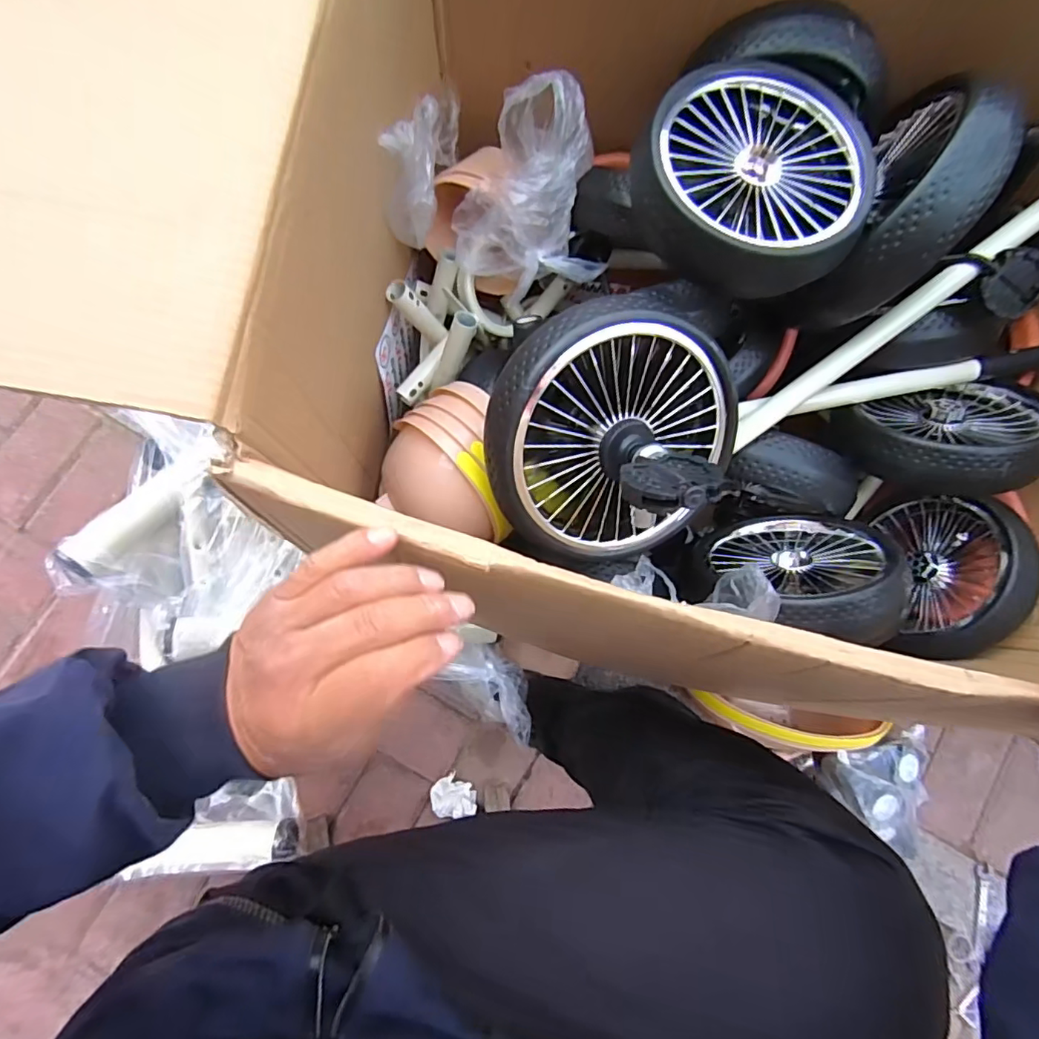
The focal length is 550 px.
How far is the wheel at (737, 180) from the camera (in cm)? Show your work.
Edges: (628, 180), (876, 180)
Real size ≈ 22.5 cm
Apparent size = 876 - 628 = 248 px
Distance from the camera = focal length * real size / apparent size = 550 * 22.5 / 248 = 49.9 cm
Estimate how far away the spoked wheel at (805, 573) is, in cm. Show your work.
Edges: (696, 545), (909, 603)
Real size ≈ 24.1 cm
Apparent size = sqrt((909 - 696)^2 + (603 - 545)^2) = 221 px
Distance from the camera = focal length * real size / apparent size = 550 * 24.1 / 221 = 60.0 cm
